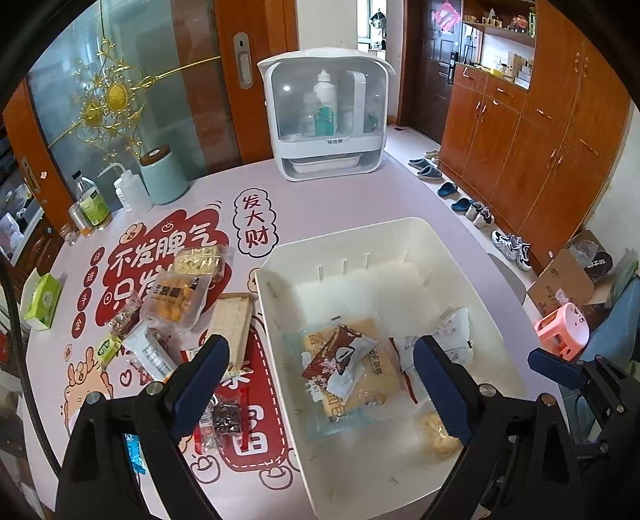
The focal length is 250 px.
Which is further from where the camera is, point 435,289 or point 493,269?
point 493,269

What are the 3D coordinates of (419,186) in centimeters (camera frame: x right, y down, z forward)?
(24.0, -20.1, 52.4)

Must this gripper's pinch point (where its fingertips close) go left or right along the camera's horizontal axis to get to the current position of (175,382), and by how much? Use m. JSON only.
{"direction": "left", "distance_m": 0.051}

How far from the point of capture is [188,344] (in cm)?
31.3

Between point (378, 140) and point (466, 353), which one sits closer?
point (466, 353)

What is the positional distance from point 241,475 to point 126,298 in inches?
14.48

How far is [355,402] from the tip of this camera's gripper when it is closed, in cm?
15.1

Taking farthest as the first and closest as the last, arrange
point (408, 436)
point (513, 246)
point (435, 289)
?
point (513, 246) → point (435, 289) → point (408, 436)

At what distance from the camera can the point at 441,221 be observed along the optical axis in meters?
0.447

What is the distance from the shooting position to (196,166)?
0.621 m

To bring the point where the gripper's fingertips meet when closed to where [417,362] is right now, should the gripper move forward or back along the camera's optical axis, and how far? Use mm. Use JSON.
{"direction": "back", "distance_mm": 24}

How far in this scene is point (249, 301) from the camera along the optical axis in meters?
0.339

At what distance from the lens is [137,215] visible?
0.520m

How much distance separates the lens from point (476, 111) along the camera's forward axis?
124.1 centimetres

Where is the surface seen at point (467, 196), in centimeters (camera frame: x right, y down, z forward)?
(121.5, -60.6, 166.9)

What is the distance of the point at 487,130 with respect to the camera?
1.238m

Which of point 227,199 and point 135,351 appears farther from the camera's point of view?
point 227,199

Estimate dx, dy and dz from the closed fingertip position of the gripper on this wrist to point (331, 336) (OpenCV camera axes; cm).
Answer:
(1.5, 4.2, 15.3)

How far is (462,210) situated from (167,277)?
1.855 meters

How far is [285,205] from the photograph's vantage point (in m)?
0.492

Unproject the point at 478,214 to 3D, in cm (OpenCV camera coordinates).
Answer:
(114.5, -40.3, 145.5)

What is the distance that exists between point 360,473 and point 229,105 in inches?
30.47

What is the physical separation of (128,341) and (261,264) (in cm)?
24.5

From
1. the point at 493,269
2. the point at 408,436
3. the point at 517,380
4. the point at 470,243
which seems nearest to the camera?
the point at 517,380

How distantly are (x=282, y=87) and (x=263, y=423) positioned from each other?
1.788 feet

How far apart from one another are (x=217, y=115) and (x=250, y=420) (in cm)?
67.7

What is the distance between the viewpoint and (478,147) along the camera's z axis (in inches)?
54.68
